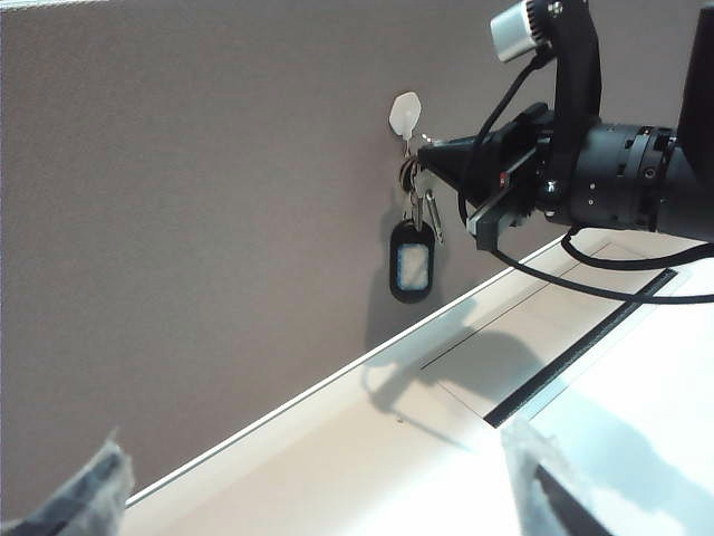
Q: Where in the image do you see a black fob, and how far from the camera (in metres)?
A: (412, 262), 0.442 meters
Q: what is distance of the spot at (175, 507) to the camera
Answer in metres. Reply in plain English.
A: The picture puts the spot at (175, 507) at a depth of 0.389 meters.
